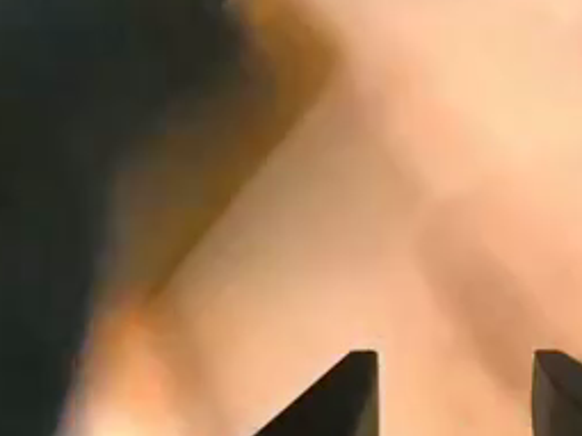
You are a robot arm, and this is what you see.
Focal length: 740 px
Query: Determine whether the spot at x=154, y=222 is located at a distance greater than 24 centimetres from the camera.
Result: yes
Query: Could you tell me how far apart the spot at x=233, y=416 and the spot at x=297, y=140 really are? No need to be exact. Write numbers in words.
Result: twelve centimetres
Query: Estimate the camera's range to the spot at x=373, y=26. No need to be exact. Write numbers in words.
Result: thirty-three centimetres
Query: the spot at x=297, y=140 further than 20 centimetres from cam
Result: yes
Query: How far is the spot at x=539, y=119 from me, looking through this camera? No need to be exact. Write numbers in words.
Result: twenty-six centimetres
Query: What's the distance from my viewpoint to the spot at x=233, y=416? No need to be exact. Write numbers in words.
Result: thirty-one centimetres
Query: How far does the camera sit from the spot at x=172, y=261? No need to be exact. Write numbers in words.
Result: thirty-six centimetres
Query: What's the camera's distance to the spot at x=128, y=323? No need to be exact. Write numbers in words.
Result: thirty-eight centimetres
